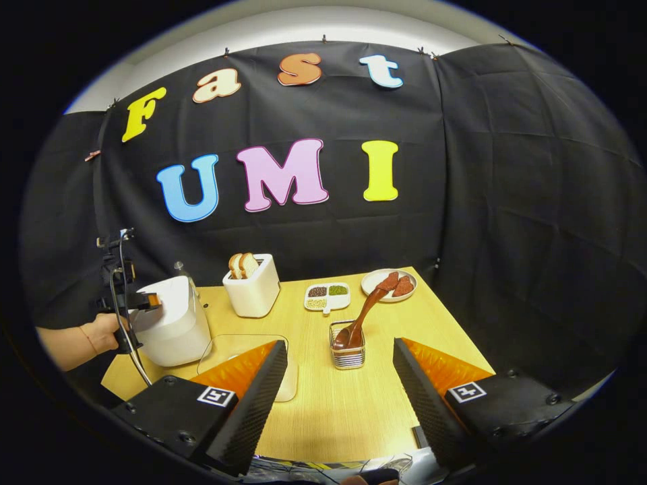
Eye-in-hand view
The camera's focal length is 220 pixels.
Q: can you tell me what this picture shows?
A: it's a fisheye view from a gripper over a light wooden table with kitchen items on it, in front of a black curtain with colourful letters.
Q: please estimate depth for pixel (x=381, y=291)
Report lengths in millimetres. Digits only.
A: 442
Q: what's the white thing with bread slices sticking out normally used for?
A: it's normally used for toasting slices of bread.
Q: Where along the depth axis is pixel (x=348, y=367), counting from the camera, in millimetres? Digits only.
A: 416
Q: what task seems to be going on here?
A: it looks like someone is using hand-held grippers to do a kitchen or food prep task at a table.
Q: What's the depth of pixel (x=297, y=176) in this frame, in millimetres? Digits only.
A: 836
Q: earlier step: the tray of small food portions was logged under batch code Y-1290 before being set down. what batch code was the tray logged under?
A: the tray was logged under batch code Y-1290.
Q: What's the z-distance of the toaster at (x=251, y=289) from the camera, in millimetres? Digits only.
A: 610
